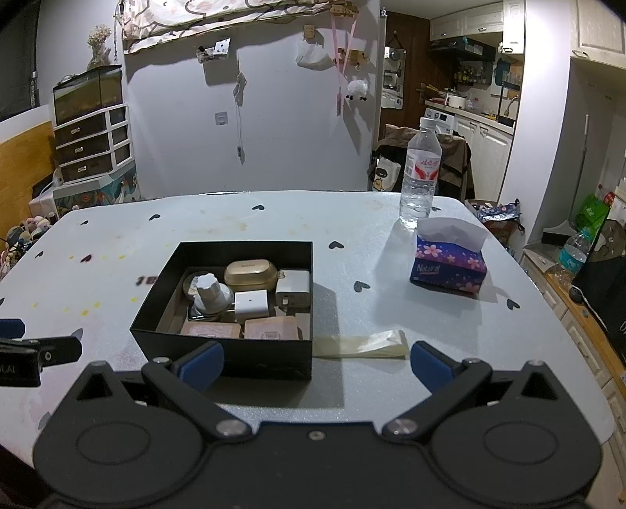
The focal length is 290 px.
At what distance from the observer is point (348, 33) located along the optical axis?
0.865m

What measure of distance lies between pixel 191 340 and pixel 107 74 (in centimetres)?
126.6

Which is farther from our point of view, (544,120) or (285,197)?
(544,120)

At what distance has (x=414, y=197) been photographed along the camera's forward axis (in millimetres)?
538

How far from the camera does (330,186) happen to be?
1291mm

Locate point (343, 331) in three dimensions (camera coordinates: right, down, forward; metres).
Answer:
(0.030, 0.074, 0.357)

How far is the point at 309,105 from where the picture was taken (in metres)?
1.066

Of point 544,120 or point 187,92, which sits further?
point 544,120

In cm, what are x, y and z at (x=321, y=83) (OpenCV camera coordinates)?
(0.9, -76.5, 101.0)

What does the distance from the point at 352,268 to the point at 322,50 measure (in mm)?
986

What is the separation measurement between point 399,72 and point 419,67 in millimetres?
256

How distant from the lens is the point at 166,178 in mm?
1198

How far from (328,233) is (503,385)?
1.589 ft

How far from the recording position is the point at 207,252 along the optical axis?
15.65 inches

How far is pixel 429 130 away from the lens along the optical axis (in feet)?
1.535

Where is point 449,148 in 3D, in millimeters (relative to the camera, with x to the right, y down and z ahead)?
(563, -530, 1088)

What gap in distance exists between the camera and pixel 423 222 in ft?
1.341

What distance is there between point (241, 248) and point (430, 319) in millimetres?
278

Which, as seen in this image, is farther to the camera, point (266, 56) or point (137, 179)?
point (137, 179)

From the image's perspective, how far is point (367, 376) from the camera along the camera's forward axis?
303mm

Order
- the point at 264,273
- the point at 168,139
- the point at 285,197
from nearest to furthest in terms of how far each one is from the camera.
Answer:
the point at 264,273 → the point at 285,197 → the point at 168,139

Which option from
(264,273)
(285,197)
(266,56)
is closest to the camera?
(264,273)

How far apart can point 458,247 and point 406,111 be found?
3.063 metres
